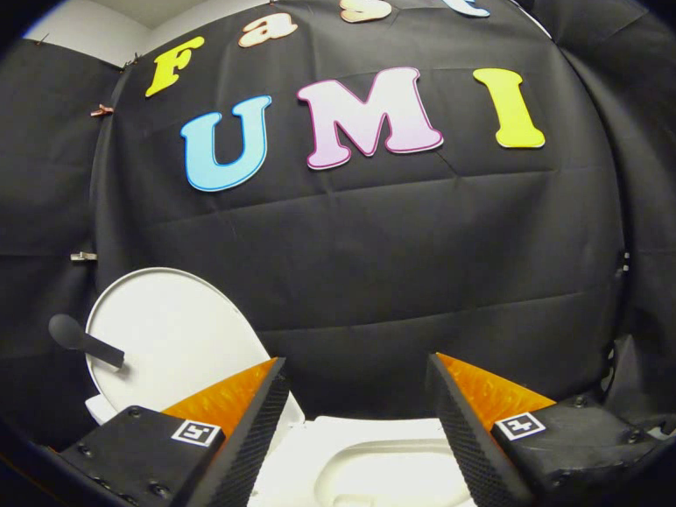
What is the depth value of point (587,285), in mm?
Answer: 600 millimetres
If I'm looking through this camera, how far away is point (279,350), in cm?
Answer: 75.1 centimetres
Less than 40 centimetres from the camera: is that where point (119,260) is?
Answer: Nope
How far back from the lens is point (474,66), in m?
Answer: 0.628 metres
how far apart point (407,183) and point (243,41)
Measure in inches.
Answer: 35.7 inches
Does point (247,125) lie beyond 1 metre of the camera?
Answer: Nope
